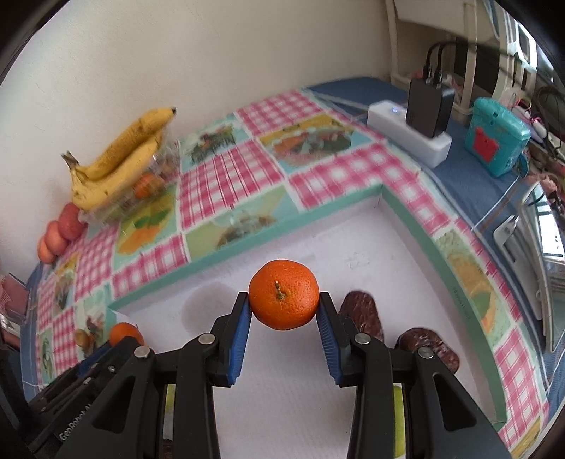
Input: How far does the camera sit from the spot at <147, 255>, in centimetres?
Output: 21 cm.
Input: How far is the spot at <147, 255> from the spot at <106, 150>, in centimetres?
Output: 19 cm.
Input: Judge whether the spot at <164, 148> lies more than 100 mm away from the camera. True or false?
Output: True.
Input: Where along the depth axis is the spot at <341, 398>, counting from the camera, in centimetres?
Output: 11 cm.
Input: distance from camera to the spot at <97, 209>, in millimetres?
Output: 221 mm.
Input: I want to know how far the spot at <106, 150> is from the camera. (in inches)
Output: 9 in.
